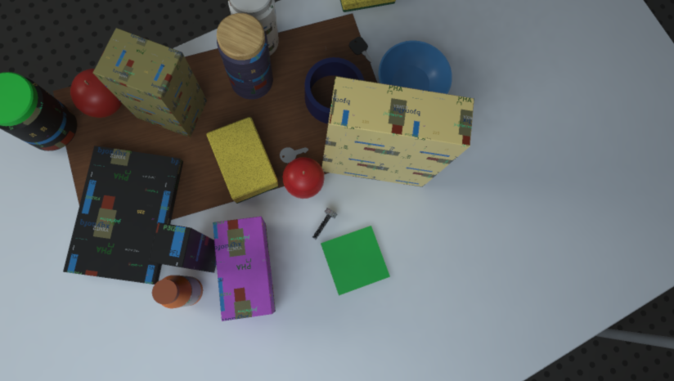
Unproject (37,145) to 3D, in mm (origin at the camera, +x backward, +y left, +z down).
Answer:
(-706, 436, -65)

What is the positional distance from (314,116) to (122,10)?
48.84 inches

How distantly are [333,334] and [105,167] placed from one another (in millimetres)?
417

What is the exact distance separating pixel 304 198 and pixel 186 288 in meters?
0.209

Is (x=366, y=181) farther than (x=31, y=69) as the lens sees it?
No

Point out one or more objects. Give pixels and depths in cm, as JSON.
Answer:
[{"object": "bowl", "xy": [415, 67], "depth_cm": 80.3}, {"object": "jar", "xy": [29, 112], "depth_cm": 62.7}, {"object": "box", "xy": [182, 248], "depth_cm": 53.4}]

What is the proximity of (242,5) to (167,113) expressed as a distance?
0.178 meters

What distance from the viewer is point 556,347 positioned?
0.732m

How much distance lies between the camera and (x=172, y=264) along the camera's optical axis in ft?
1.737

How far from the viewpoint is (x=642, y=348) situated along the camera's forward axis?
1557 millimetres

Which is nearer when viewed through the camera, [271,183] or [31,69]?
[271,183]

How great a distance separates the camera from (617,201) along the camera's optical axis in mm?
784

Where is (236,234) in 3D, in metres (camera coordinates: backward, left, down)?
(-0.655, 0.135, 0.059)

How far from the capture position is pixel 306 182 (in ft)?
2.293

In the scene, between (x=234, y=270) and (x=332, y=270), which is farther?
(x=332, y=270)

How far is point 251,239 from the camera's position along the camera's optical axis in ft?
2.149

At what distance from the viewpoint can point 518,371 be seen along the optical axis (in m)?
0.722

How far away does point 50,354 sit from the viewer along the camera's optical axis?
68.4cm
